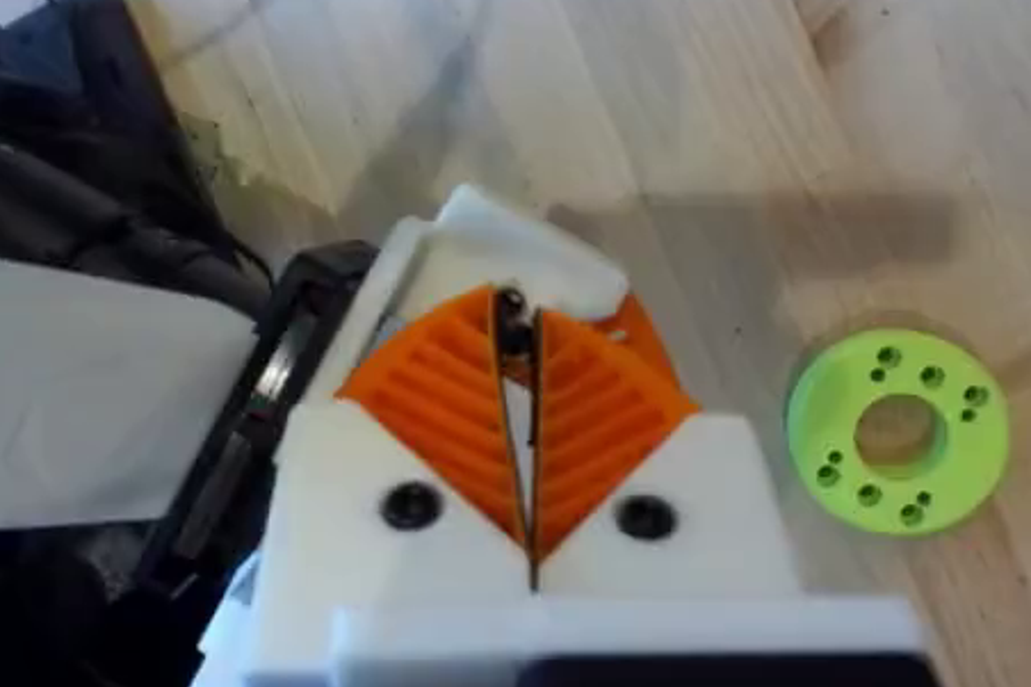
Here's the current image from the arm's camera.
1. Looking at the picture, what's the actual width of the green holed disc?
Approx. 0.088 meters
